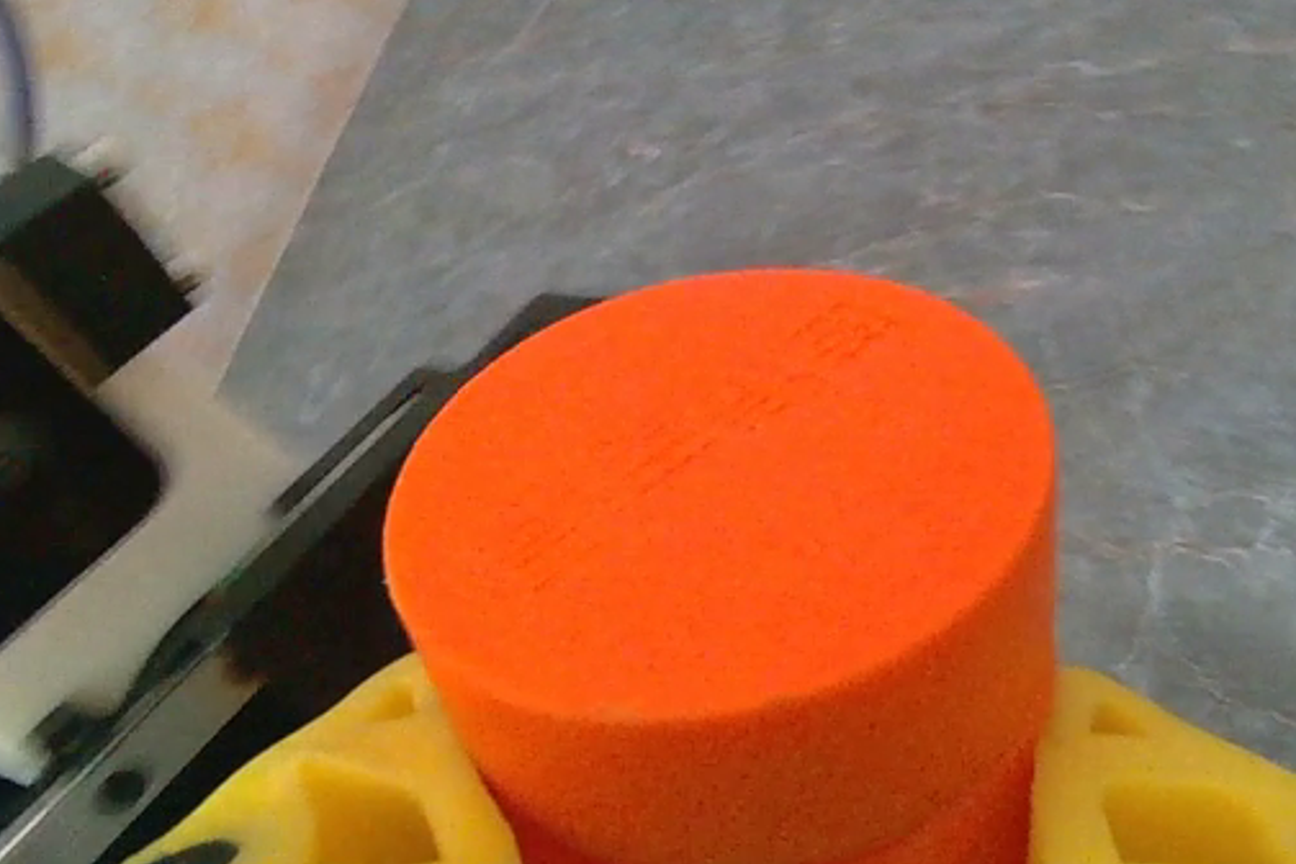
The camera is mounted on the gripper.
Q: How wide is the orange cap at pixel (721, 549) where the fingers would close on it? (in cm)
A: 4.3 centimeters.
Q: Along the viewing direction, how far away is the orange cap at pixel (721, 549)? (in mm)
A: 67 millimeters.
